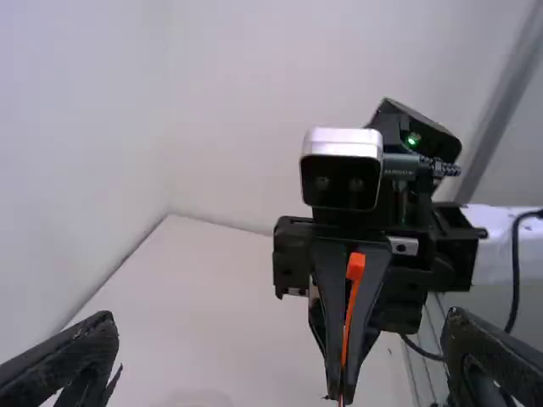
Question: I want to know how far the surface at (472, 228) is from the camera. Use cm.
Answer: Roughly 28 centimeters from the viewpoint.

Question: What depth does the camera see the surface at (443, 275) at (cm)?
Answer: The depth is 27 centimeters.

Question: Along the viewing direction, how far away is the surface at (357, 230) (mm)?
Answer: Roughly 214 millimeters from the viewpoint.

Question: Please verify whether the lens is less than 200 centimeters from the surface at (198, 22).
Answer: Yes.

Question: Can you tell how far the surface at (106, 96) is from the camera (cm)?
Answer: I'd say 64 centimeters.

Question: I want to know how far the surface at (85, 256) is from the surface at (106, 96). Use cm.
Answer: Around 32 centimeters.

